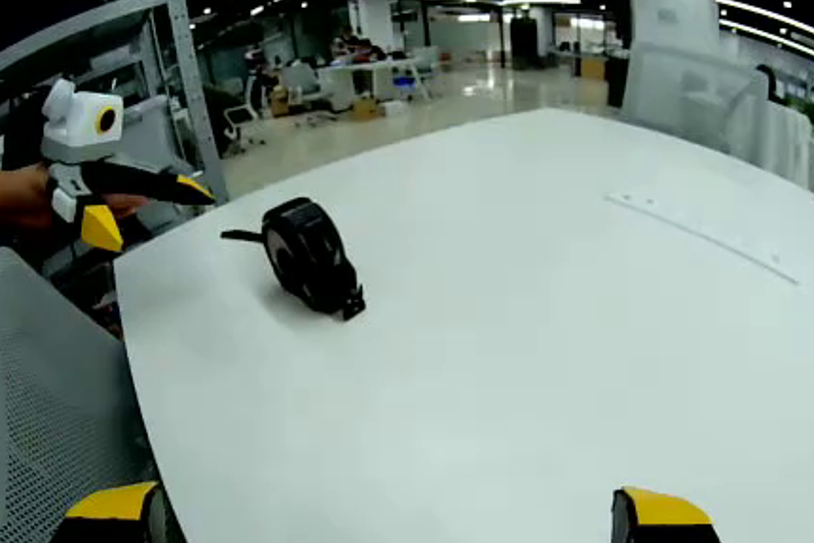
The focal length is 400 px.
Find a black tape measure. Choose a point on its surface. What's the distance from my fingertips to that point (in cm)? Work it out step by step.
Where the fingertips would meet: pixel (404, 475), depth ≈ 12.5 cm
Black tape measure: pixel (302, 242), depth ≈ 32.3 cm
Forward = object depth - fingertip depth = 32.3 - 12.5 = 19.8 cm
Right of the fingertips ≈ -7.7 cm
Down from the fingertips ≈ -10.2 cm
Straight-line distance = √(forward² + right² + down²) = √(19.8² + (-7.7)² + (-10.2)²) = 23.6 cm
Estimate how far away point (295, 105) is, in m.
4.765
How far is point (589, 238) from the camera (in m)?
0.385
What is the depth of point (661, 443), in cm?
18.7
